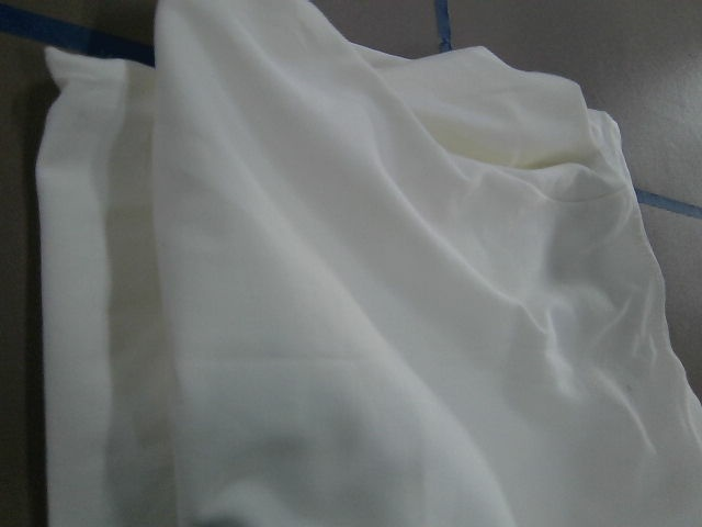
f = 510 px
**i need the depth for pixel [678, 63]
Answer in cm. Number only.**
47.4

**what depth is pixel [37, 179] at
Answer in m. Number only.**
0.156

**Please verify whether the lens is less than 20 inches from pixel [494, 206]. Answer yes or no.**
yes

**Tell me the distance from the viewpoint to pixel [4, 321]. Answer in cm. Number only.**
14.6

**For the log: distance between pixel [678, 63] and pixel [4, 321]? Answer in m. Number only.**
0.561

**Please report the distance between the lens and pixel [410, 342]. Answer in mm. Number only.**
221

